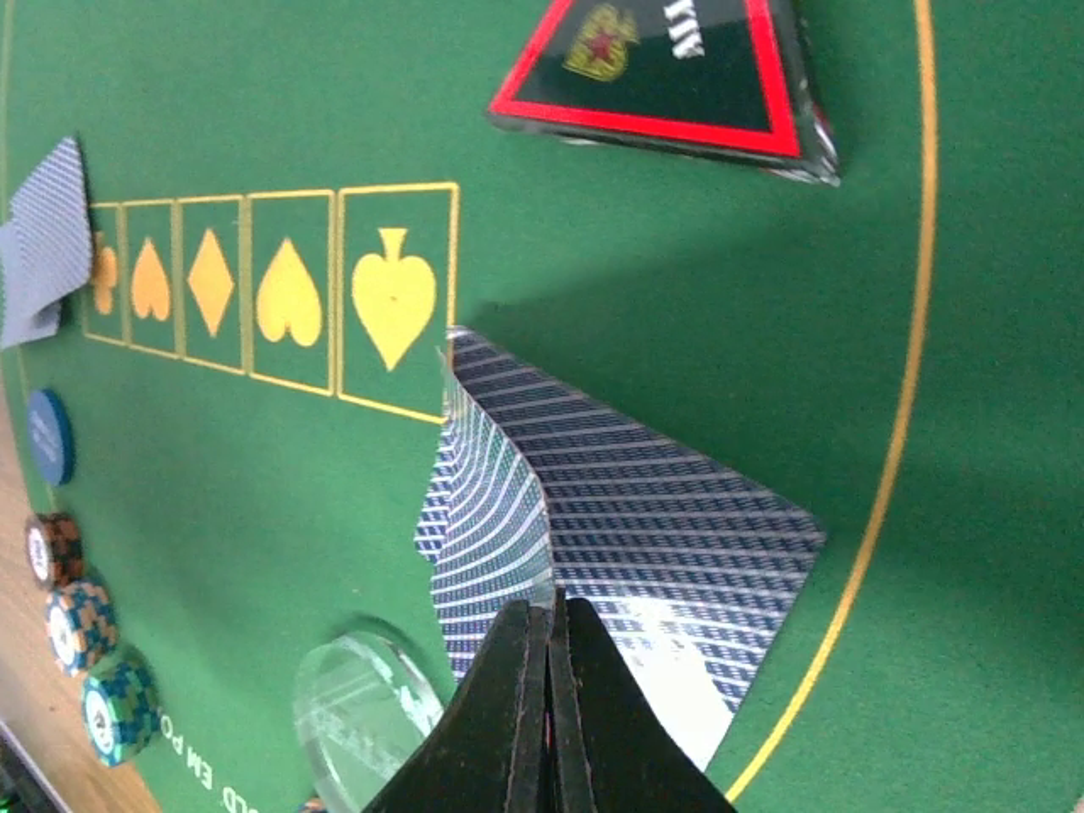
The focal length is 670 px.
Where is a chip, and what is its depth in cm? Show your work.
Position in the image: (55, 542)
Edge pixels: (49, 514), (58, 586)
Size in the image = √((58 − 49)² + (586 − 514)²) = 73 px
Actual size ≈ 3.5 cm
Distance from the camera = focal length × actual size / size in the image = 670 × 3.5 / 73 = 32.1 cm
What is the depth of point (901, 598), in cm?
10.2
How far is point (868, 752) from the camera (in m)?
0.108
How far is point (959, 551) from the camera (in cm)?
9.7
